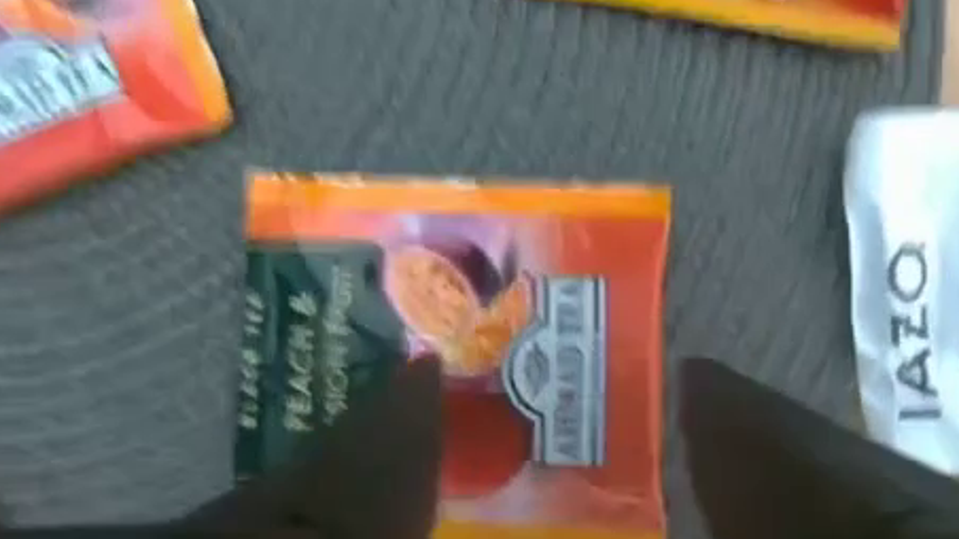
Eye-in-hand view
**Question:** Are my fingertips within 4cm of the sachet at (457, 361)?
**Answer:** yes

